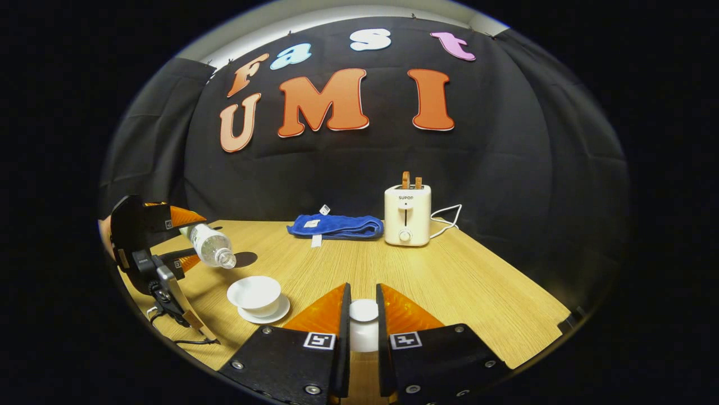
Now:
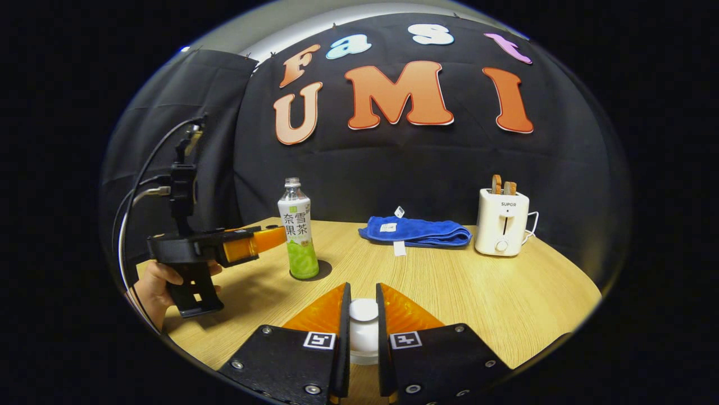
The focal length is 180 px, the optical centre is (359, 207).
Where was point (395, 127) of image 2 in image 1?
[317, 133]
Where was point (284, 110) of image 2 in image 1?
[228, 119]
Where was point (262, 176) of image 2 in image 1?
[208, 181]
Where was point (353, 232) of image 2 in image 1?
[283, 229]
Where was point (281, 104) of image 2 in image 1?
[226, 114]
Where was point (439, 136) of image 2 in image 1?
[357, 139]
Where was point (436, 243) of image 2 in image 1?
[348, 235]
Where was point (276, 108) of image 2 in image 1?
[221, 117]
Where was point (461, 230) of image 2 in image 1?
[370, 223]
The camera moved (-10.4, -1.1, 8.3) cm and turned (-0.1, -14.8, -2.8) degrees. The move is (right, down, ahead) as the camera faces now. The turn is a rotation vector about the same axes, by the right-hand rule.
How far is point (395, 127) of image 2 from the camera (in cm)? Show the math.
Same point in image 1: (317, 133)
Lens distortion: too large to triangulate
Depth ≈ 55.7 cm
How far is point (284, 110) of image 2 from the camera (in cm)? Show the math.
Same point in image 1: (228, 119)
Lens distortion: too large to triangulate
Depth ≈ 70.3 cm
